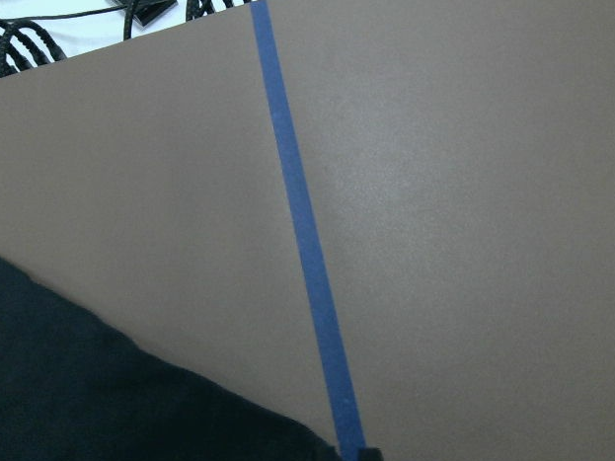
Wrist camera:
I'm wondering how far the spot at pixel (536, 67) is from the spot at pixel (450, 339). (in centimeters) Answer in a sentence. From the spot at pixel (450, 339) to the spot at pixel (536, 67) it is 14 centimeters.
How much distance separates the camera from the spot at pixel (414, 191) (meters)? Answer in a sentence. The depth of the spot at pixel (414, 191) is 0.21 meters.
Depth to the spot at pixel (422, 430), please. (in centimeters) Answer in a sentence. The camera is separated from the spot at pixel (422, 430) by 17 centimeters.
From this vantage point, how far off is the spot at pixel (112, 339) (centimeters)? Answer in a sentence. The camera sees the spot at pixel (112, 339) at a depth of 20 centimeters.
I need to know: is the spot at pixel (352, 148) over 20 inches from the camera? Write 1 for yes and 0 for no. 0
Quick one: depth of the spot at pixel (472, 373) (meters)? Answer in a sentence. Along the camera's viewing axis, the spot at pixel (472, 373) is 0.17 meters out.
